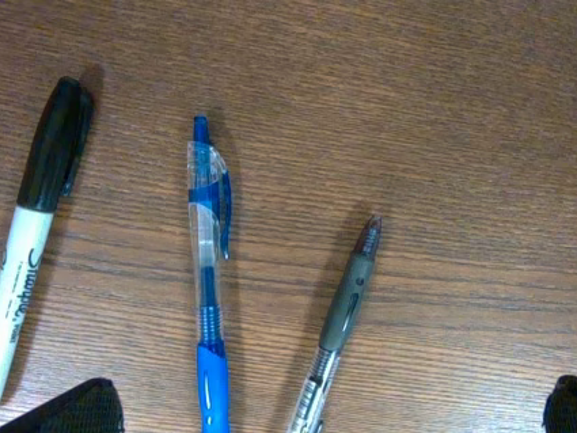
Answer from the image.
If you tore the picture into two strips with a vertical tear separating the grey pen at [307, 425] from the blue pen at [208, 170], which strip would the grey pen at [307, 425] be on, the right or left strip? Right
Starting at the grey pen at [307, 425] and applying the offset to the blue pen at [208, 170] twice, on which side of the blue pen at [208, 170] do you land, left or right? Left
